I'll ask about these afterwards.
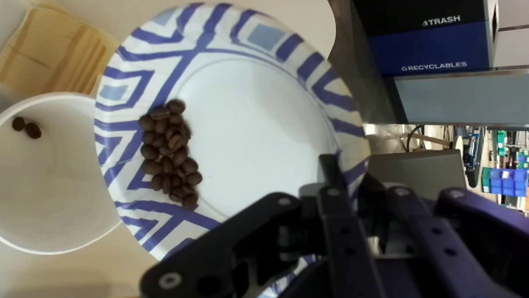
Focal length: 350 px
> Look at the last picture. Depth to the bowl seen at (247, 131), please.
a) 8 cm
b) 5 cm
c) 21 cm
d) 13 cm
c
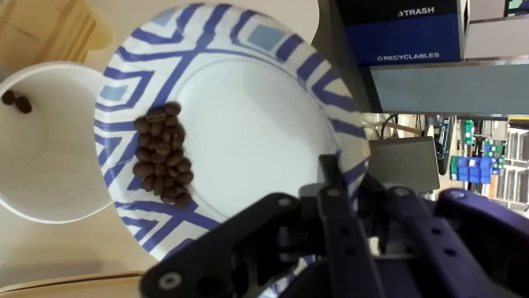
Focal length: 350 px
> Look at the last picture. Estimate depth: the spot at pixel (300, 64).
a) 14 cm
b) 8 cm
a
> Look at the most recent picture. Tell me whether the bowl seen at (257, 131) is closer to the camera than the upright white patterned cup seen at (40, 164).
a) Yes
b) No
a
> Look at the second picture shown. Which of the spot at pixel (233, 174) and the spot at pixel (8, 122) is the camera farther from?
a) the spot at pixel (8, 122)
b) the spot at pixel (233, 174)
a
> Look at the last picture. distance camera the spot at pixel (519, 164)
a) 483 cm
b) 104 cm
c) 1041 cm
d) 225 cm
a
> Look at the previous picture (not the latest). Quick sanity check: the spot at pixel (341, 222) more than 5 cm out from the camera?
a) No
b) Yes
b
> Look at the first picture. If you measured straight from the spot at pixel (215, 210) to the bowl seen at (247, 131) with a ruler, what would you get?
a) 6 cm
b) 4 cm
a
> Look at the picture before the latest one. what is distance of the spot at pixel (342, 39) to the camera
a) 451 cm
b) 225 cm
b
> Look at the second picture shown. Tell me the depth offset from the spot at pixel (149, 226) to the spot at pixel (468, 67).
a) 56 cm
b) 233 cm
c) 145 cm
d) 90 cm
b
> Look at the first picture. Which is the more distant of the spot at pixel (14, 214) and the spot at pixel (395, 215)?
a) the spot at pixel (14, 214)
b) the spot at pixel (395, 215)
a
